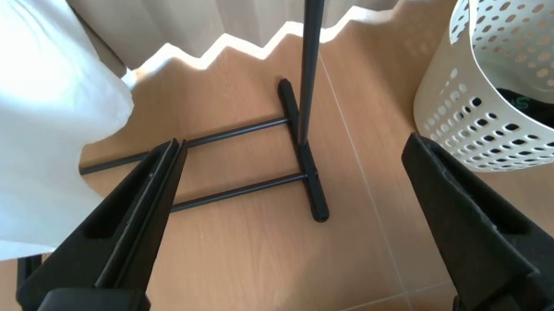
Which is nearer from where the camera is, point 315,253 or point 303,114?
point 303,114

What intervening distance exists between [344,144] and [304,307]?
423mm

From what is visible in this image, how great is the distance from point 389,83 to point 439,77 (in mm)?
251

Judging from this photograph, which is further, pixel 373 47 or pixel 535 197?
pixel 373 47

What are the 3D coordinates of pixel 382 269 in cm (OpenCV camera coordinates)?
(25.2, 27.3, 71.9)

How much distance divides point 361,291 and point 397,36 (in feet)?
2.43

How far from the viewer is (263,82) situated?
2.932 feet

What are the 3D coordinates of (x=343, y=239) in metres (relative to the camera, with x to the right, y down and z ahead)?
(0.165, 0.206, 0.743)

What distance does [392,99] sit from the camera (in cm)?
86.2

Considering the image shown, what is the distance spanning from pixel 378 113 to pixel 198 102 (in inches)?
20.15

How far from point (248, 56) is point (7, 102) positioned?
0.67 meters

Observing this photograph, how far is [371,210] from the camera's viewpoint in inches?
30.04

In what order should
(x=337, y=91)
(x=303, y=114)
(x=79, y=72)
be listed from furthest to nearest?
(x=337, y=91) > (x=303, y=114) > (x=79, y=72)

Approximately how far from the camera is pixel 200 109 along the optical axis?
871 mm

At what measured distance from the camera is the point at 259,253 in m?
0.74

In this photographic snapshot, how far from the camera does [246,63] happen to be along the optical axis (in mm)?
919

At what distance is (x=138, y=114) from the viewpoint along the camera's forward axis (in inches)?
34.23

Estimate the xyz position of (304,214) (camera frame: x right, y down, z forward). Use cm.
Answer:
(6.9, 14.8, 76.4)

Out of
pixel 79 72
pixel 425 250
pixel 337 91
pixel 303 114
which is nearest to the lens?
pixel 79 72

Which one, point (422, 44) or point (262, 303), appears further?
point (422, 44)

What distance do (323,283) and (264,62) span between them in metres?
0.64

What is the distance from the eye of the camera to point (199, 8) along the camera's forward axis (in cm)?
77.7

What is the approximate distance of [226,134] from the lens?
824mm
